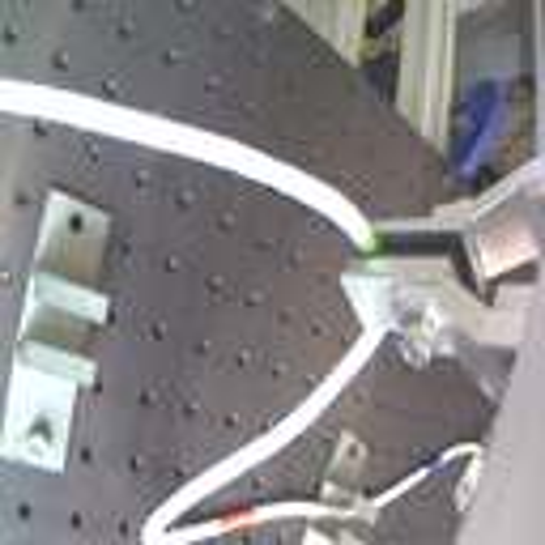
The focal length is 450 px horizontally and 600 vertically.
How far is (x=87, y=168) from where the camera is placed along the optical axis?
18.9 cm

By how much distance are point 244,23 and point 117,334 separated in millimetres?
144

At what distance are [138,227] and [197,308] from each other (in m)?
0.043

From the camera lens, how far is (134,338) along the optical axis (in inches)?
7.97

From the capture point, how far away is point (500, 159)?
1.215 m

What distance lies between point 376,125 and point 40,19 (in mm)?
220

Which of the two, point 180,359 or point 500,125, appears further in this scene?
point 500,125

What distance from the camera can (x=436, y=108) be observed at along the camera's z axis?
37.9cm

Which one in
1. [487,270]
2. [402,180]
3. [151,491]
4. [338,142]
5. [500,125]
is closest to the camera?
[487,270]

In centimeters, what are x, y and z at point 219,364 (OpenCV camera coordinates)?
(-2.6, 3.4, 23.0)

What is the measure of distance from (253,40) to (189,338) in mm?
128

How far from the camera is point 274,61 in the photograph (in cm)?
25.2

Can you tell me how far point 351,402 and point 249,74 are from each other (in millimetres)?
167

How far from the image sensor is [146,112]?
206 mm

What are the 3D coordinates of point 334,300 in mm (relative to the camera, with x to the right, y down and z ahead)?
(40, 11, 279)

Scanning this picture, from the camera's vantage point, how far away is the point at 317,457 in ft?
0.895

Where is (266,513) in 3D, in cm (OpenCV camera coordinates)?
(-0.2, 10.0, 24.2)

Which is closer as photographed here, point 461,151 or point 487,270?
point 487,270

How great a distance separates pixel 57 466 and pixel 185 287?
8.8 cm

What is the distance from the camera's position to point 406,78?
393mm

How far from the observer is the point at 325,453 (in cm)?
27.7

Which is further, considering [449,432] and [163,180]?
[449,432]

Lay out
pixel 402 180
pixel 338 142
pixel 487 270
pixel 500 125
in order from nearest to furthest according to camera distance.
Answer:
pixel 487 270
pixel 338 142
pixel 402 180
pixel 500 125
